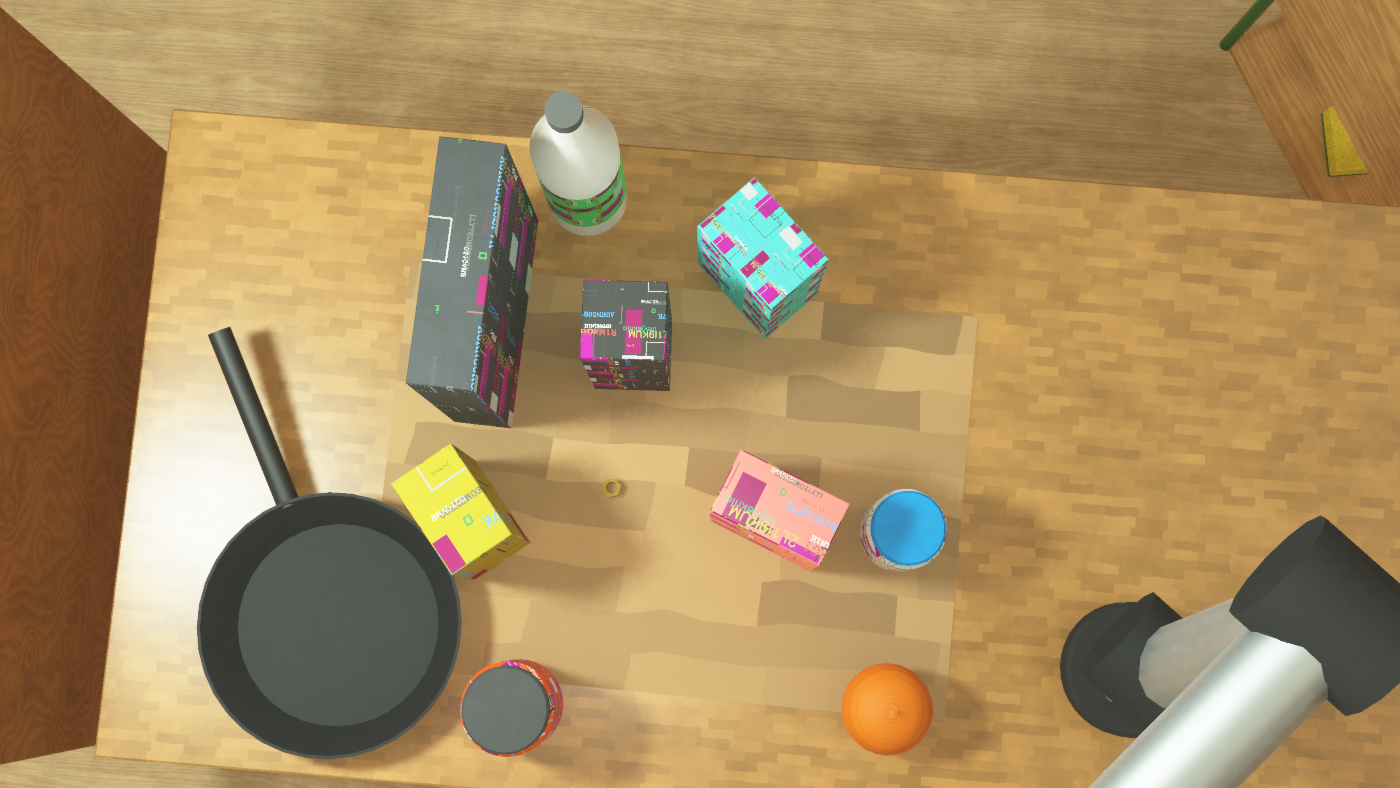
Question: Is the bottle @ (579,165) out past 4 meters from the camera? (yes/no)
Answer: no

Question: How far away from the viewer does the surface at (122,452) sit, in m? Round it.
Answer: 1.9 meters

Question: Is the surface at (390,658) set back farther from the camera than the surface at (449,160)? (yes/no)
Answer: yes

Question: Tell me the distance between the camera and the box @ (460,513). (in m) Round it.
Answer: 1.6 meters

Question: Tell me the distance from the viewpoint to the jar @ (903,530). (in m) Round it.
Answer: 1.6 meters

